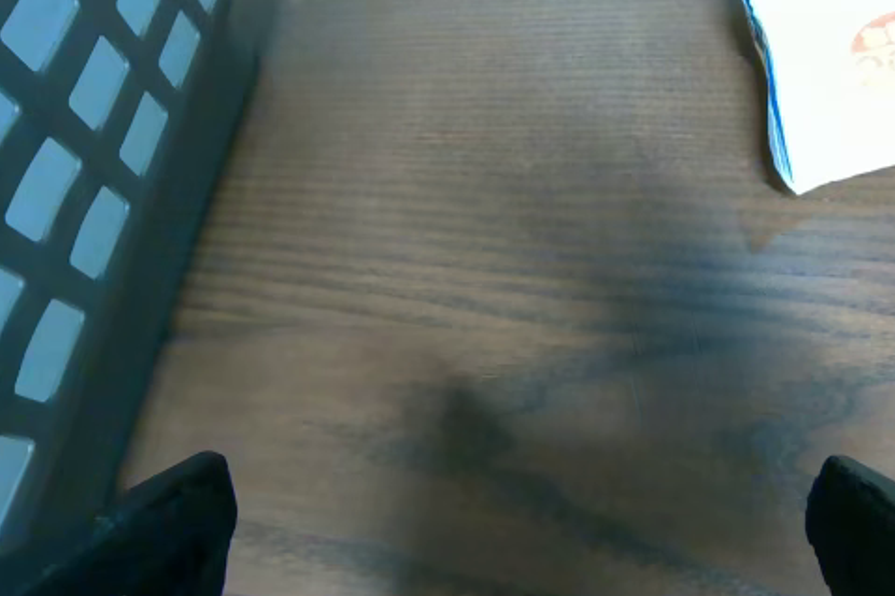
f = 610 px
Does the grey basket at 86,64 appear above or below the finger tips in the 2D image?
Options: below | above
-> above
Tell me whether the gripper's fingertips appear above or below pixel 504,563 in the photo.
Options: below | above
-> above
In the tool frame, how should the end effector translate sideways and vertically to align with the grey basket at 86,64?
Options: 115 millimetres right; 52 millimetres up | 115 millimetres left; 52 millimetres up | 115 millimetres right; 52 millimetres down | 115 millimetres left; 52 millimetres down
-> 115 millimetres left; 52 millimetres up
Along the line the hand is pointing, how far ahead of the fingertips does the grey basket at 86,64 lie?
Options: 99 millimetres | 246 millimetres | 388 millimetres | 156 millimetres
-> 99 millimetres
